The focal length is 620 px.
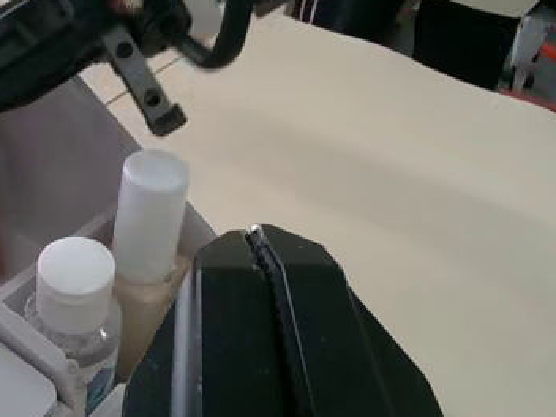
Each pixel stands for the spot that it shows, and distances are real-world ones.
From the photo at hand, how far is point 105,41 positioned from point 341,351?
15.6 cm

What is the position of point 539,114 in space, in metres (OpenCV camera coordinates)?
(0.245, -0.090, 0.620)

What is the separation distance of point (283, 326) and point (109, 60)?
0.156 meters

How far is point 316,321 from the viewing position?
6.9 cm

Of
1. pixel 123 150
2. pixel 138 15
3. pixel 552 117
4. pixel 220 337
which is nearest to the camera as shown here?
pixel 220 337

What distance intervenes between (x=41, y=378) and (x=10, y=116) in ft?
0.479

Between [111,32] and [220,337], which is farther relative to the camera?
[111,32]

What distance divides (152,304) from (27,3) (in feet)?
0.375

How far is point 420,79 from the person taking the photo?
0.628 m

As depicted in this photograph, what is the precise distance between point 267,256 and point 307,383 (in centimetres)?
2.1

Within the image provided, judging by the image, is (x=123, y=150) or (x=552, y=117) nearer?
(x=123, y=150)

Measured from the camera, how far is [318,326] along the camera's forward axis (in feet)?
0.224

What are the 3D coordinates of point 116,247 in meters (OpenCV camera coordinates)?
(-0.058, 0.014, 0.217)

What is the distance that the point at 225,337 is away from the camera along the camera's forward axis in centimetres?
6.6

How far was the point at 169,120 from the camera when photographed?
20.9 centimetres

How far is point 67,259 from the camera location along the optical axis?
174mm

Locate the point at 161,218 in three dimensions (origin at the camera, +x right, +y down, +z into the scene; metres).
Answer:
(-0.040, 0.003, 0.212)

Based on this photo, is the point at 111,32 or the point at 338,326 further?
the point at 111,32

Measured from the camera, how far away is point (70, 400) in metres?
0.139

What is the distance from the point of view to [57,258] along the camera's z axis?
173 mm

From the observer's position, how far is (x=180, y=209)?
0.725 ft

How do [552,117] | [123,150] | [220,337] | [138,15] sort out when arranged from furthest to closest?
[552,117] → [123,150] → [138,15] → [220,337]

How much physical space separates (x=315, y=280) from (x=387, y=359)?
0.012 m
